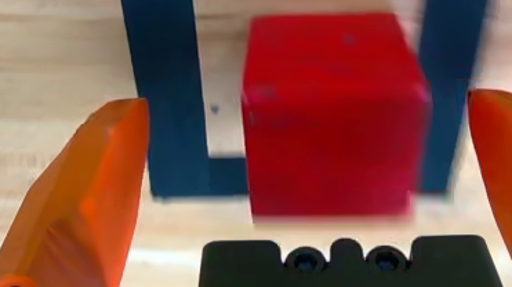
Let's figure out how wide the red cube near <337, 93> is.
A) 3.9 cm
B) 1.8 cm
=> A
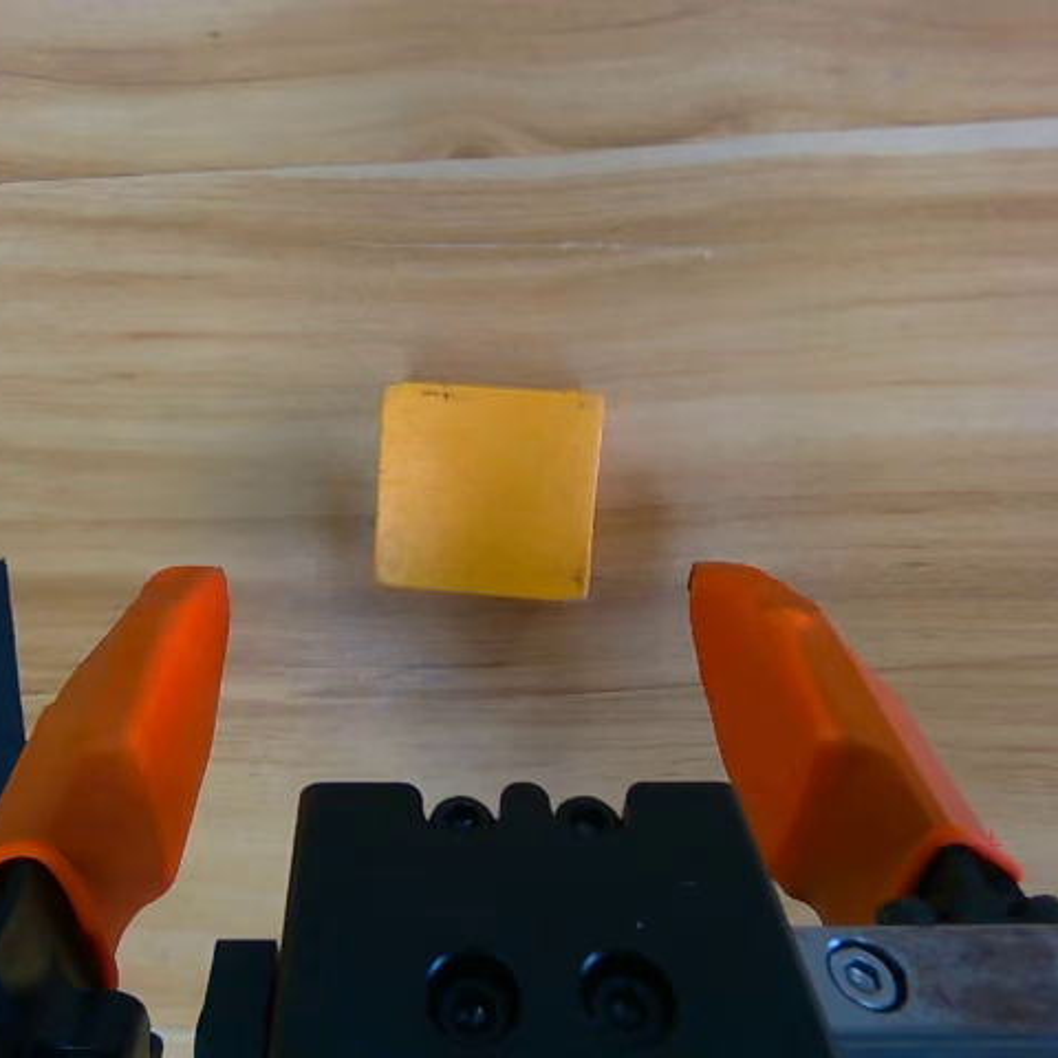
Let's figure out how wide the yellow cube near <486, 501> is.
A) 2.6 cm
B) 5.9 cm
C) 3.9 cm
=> C
